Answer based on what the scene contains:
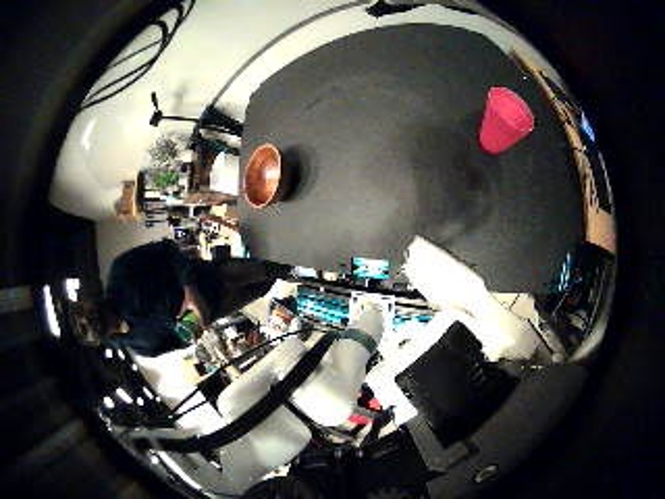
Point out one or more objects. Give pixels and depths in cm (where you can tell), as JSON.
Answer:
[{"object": "black tabletop", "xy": [395, 156], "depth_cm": 30.8}, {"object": "brown wooden bowl", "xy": [262, 175], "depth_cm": 47.7}, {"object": "pink cup", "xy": [506, 119]}]

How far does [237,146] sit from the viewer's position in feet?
3.791

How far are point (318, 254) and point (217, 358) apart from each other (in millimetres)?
2407

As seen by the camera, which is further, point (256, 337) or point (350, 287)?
point (256, 337)

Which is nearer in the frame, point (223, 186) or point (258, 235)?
point (258, 235)

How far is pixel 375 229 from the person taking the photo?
0.353 m

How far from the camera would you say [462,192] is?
24.6 cm

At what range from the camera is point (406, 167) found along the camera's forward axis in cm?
30.1

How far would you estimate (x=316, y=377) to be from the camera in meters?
0.221

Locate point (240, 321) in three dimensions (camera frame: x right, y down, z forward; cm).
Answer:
(-158.6, 132.1, 237.8)

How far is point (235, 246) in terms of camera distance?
2505 mm

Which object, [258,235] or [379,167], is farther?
[258,235]

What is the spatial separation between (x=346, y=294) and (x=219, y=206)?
199.6 centimetres

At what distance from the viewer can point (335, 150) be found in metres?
0.382

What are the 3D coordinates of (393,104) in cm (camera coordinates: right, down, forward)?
(15.1, -33.8, 28.5)

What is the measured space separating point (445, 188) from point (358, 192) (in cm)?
19.2

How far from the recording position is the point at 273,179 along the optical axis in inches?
18.88

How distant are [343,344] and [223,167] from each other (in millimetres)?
1257
